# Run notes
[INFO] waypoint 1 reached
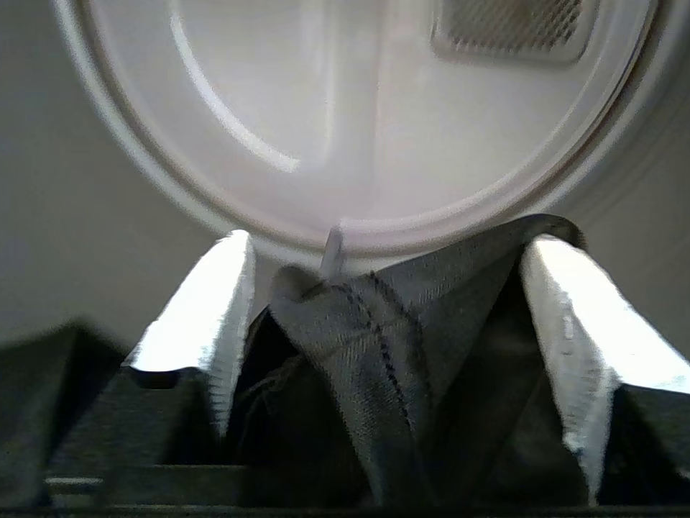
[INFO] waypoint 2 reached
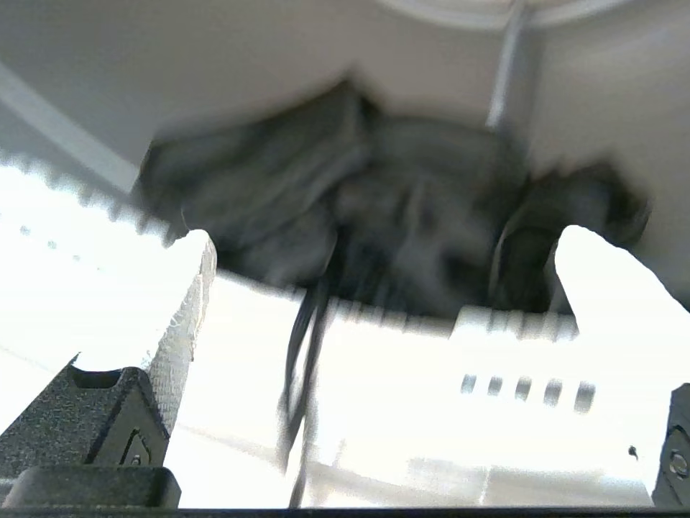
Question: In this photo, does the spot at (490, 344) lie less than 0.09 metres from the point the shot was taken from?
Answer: No

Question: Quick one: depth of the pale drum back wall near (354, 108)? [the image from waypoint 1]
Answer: 0.579 metres

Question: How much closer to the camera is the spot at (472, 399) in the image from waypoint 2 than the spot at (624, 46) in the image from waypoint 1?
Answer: 0.325 metres

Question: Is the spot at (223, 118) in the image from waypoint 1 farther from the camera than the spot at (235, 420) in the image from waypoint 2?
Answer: Yes

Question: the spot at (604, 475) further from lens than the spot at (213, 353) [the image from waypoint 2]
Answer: No

